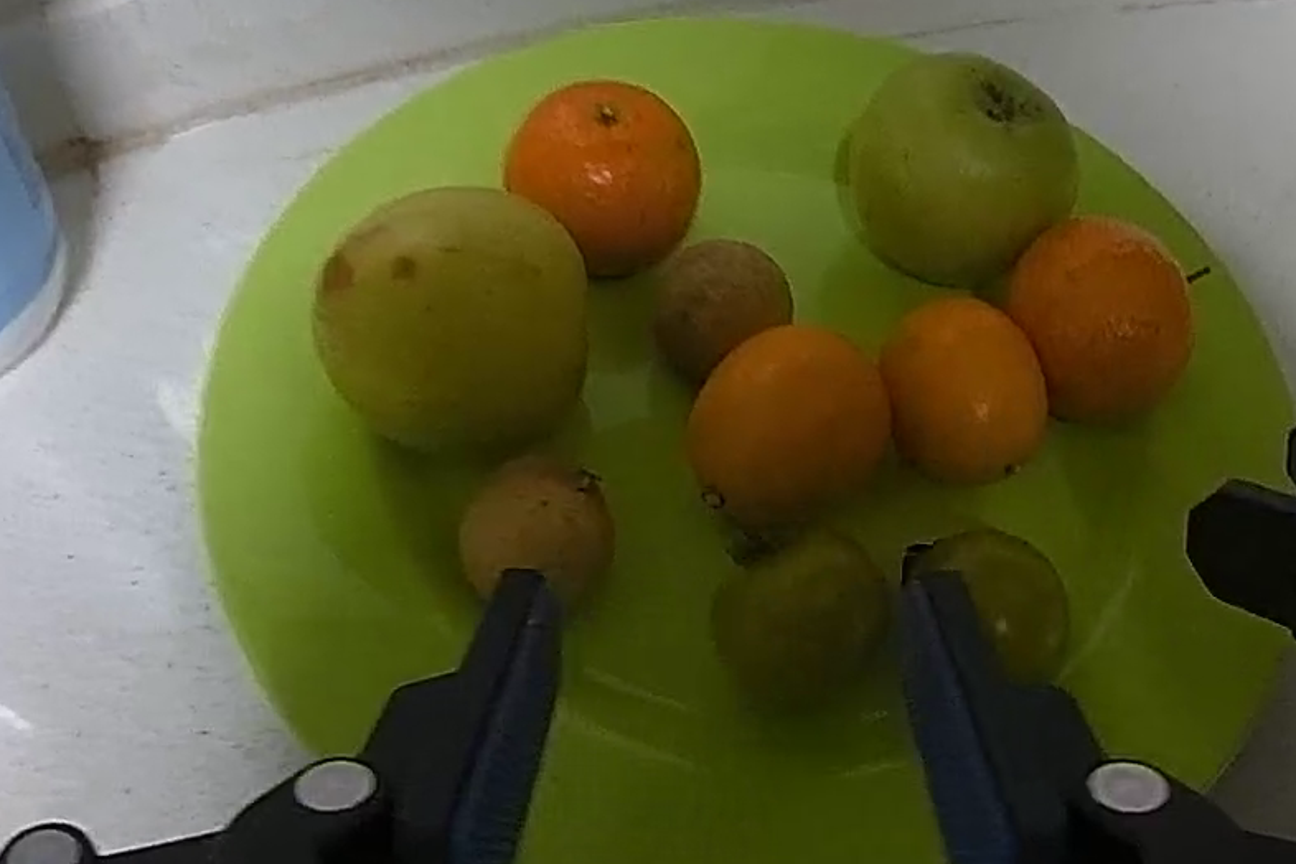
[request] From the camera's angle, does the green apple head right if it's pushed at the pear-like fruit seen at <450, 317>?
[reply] No.
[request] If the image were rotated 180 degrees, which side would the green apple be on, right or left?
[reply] Left.
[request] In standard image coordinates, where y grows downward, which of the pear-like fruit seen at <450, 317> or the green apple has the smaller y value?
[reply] The green apple.
